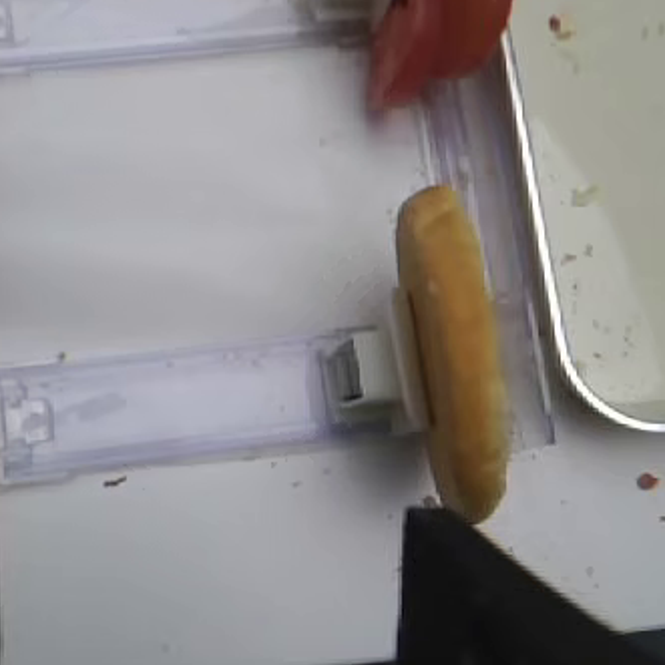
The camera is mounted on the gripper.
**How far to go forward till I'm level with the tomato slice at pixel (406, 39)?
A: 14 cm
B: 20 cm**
B

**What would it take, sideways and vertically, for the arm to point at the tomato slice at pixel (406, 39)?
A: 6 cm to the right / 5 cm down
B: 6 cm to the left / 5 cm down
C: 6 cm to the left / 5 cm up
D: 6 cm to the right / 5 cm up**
D

